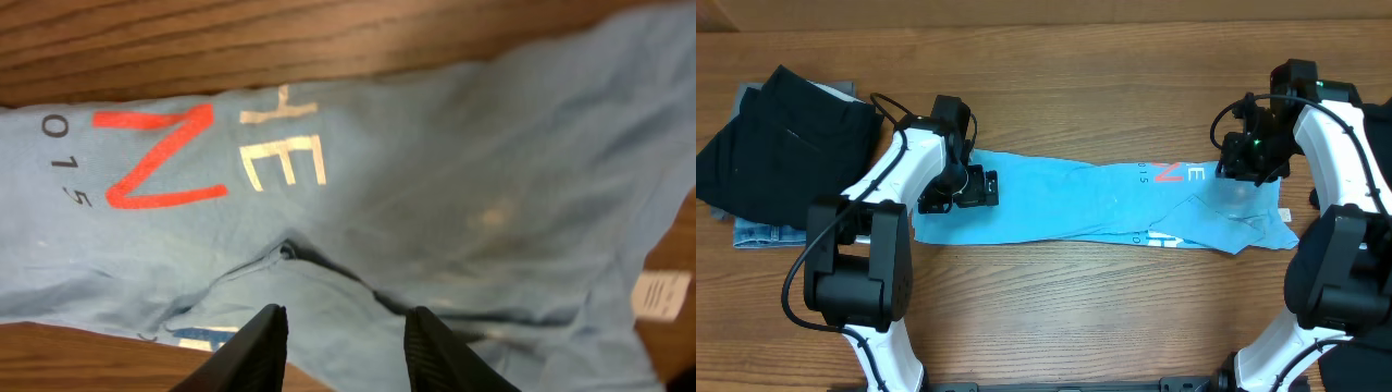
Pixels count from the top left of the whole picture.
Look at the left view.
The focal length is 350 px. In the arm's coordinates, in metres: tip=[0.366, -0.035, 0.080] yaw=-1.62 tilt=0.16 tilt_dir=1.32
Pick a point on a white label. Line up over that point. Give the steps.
White label: pixel (654, 296)
Where the gripper would land: (368, 219)
Offset right in the image ≈ 0.136 m
Offset up in the image ≈ -0.040 m
Image right, in the arm's axes = (cos(yaw), sin(yaw)) = (cos(-1.62), sin(-1.62)) = (-0.049, -0.999)
Image up, in the arm's axes = (-sin(yaw), cos(yaw)) = (0.999, -0.049)
Move = offset right × image right + offset up × image up = 0.136 × (-0.049, -0.999) + (-0.040) × (0.999, -0.049) = (-0.047, -0.134) m
Goal = tip + move = (0.366, -0.035) + (-0.047, -0.134) = (0.319, -0.169) m
Distance to move = √((-0.047)² + (-0.134)²) = 0.142 m
Lined up already (within 0.02 m)? 0.142 ≥ 0.02, so no
